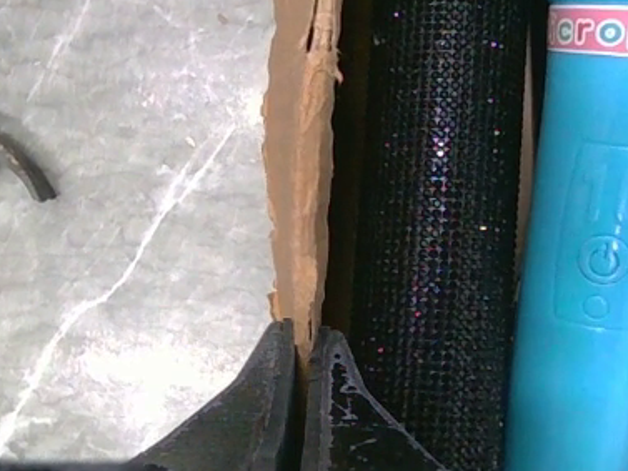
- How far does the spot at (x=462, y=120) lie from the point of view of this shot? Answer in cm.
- About 15.4 centimeters from the camera.
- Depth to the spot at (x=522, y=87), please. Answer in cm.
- Estimated at 16.1 centimeters.
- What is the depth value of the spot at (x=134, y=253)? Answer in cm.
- Around 28.2 centimeters.
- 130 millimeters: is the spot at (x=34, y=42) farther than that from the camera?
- yes
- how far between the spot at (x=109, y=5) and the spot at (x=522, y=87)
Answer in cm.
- Best guess: 17.3 centimeters.
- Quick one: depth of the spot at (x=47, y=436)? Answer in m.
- It's about 0.292 meters away.
